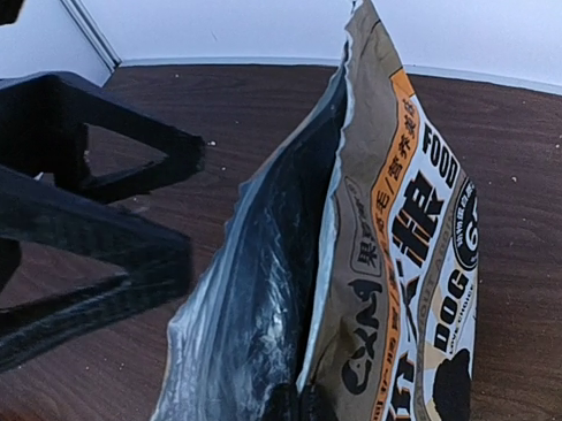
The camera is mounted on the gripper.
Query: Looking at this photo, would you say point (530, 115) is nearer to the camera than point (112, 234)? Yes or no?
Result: no
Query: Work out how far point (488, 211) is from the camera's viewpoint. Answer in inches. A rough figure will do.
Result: 16 inches
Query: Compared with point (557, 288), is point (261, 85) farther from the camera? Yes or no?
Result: yes
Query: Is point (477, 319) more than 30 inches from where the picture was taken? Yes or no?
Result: no
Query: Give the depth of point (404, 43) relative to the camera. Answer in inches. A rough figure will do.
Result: 21 inches
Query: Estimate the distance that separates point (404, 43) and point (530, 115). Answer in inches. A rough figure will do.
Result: 8 inches
